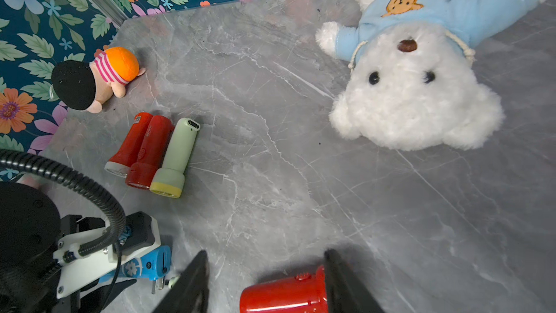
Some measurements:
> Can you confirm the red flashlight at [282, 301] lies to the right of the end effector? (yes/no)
yes
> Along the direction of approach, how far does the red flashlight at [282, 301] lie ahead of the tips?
approx. 61 mm
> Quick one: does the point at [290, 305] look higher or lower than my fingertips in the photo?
lower
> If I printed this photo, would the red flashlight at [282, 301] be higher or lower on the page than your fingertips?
lower
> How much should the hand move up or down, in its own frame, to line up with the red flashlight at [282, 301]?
down by 142 mm
